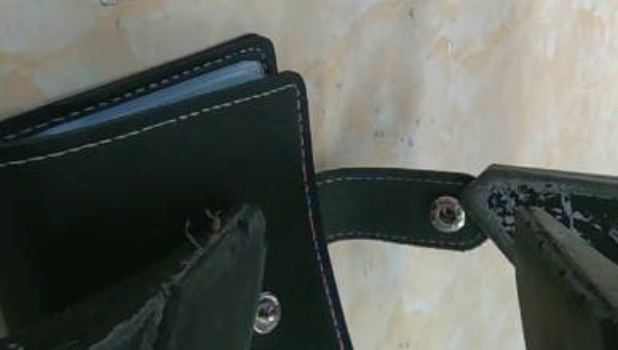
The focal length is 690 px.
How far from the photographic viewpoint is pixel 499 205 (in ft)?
0.556

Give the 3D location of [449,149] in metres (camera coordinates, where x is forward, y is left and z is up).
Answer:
(0.256, -0.053, 0.010)

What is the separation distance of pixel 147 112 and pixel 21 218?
0.094 feet

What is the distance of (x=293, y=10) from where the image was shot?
175mm

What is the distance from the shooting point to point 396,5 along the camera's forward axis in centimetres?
21.2

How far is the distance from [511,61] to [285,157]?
0.548ft

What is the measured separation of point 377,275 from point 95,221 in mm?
121

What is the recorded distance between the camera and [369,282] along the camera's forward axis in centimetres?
22.7

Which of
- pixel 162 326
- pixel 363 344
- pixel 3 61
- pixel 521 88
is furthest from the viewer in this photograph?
pixel 521 88

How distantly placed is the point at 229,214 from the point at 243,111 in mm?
23

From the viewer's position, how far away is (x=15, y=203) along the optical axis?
0.118 m

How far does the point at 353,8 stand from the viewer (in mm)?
195

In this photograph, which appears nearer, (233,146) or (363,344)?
(233,146)

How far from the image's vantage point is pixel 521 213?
0.136 metres

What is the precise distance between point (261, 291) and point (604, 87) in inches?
12.65

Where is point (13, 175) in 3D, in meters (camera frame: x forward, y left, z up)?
(0.117, 0.047, 0.000)

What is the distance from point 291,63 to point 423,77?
69mm

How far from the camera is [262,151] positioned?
15.3 centimetres

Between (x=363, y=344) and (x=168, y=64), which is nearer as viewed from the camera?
(x=168, y=64)

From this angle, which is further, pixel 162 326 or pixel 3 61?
pixel 3 61

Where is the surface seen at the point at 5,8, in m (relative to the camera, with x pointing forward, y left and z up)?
(0.120, 0.051, 0.028)

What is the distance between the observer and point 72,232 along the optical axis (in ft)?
0.412

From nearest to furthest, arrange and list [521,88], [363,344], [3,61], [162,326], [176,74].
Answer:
[162,326] → [3,61] → [176,74] → [363,344] → [521,88]
